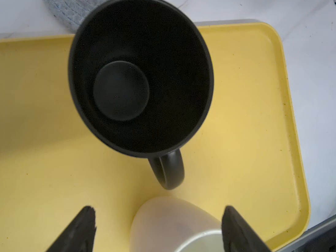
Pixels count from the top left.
What up/down adjustment of the end effector, in its own frame, centers it on the cream cup at x=173, y=229? I need it in m.
down by 0.048
How far are you from the black cup at x=141, y=75? Measure from the fingertips. I need it in m. Digits only.
0.145
How far from the camera would you say the cream cup at x=173, y=229 is? I need it in m. Digits only.
0.141
How much lateral travel brings the tool tip in line with the cream cup at x=173, y=229? I need it in m.
right by 0.011
